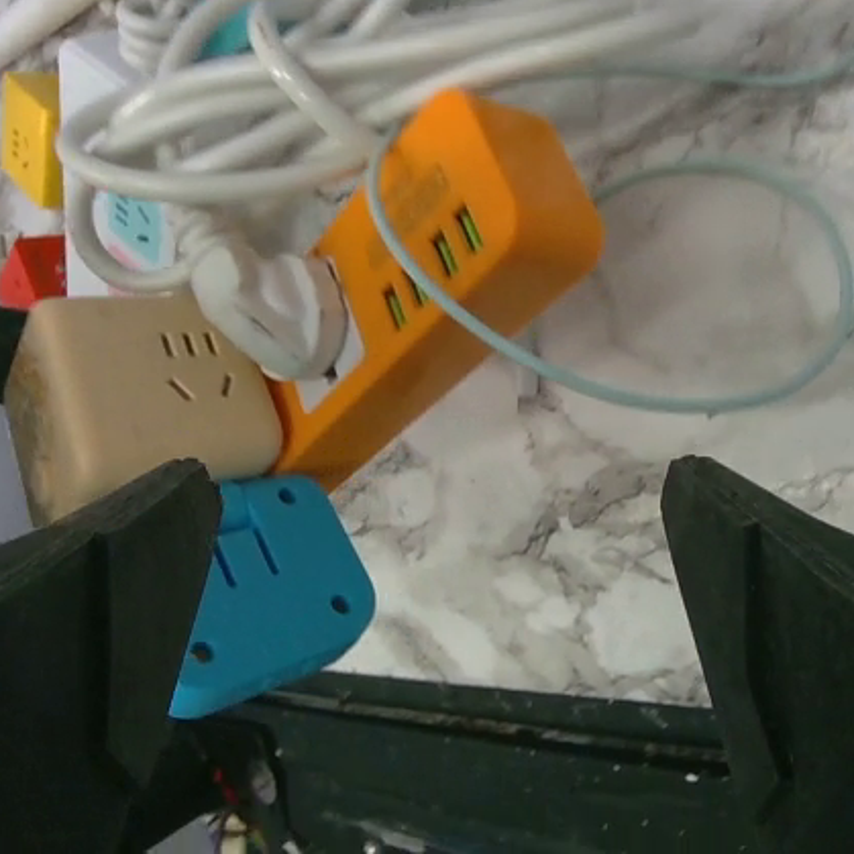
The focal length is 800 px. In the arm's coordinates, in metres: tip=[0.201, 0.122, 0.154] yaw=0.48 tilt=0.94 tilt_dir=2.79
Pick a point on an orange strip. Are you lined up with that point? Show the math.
Orange strip: at (447, 265)
Where the gripper would land if lowered straight down: (761, 350)
Error right in the image ~ -0.033 m
Error up in the image ~ 0.033 m
Image right, in the arm's axes = (cos(yaw), sin(yaw)) = (cos(0.48), sin(0.48)) = (0.887, 0.462)
Image up, in the arm's axes = (-sin(yaw), cos(yaw)) = (-0.462, 0.887)
Move = error right * image right + error up * image up = -0.033 * (0.887, 0.462) + 0.033 * (-0.462, 0.887) = (-0.045, 0.014) m
Target = tip + move = (0.201, 0.122) + (-0.045, 0.014) = (0.156, 0.136) m
Distance to move = sqrt((-0.045)**2 + 0.014**2) = 0.047 m
Lined up (within 0.02 m)? 0.047 >= 0.02, so no
